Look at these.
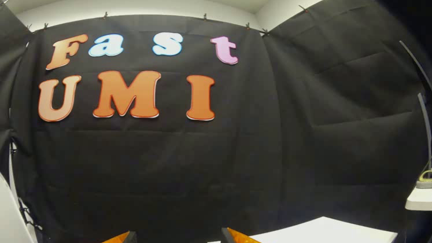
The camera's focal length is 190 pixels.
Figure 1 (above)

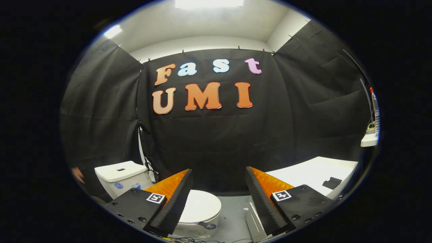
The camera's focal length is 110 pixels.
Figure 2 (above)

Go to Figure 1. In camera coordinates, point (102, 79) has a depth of 104.2 centimetres.
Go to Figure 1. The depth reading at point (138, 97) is 107.1 centimetres.
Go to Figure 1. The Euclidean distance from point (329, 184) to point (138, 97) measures 130.5 centimetres.
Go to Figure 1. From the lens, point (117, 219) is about 90.1 centimetres away.
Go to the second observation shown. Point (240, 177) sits 116.5 centimetres from the camera.
